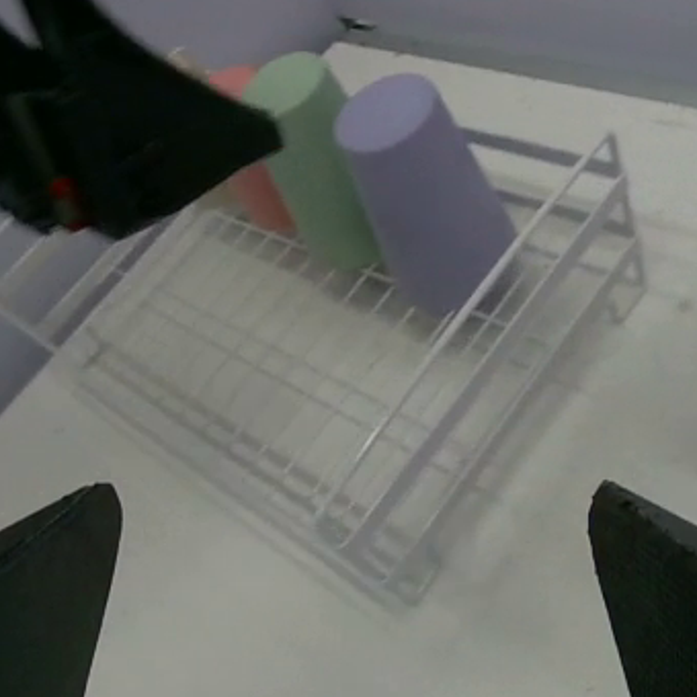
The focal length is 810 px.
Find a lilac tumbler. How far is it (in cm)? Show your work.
Position in the image: (443, 226)
Edge pixels: (369, 221), (477, 162)
Span in pixels = √((477 − 369)² + (221 − 162)²) = 123 px
Real span ≈ 7.0 cm
Distance from the camera = focal length × real span ÷ span in pixels = 810 × 7.0 ÷ 123 = 46.1 cm
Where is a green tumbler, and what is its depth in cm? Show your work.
Position in the image: (292, 87)
Edge pixels: (279, 57), (356, 269)
Span in pixels = √((356 − 279)² + (269 − 57)²) = 226 px
Real span ≈ 14.6 cm
Distance from the camera = focal length × real span ÷ span in pixels = 810 × 14.6 ÷ 226 = 52.3 cm
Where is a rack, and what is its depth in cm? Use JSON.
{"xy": [347, 411], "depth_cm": 56.0}
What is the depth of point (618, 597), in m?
0.13
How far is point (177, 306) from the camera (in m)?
0.69
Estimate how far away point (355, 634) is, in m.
0.47
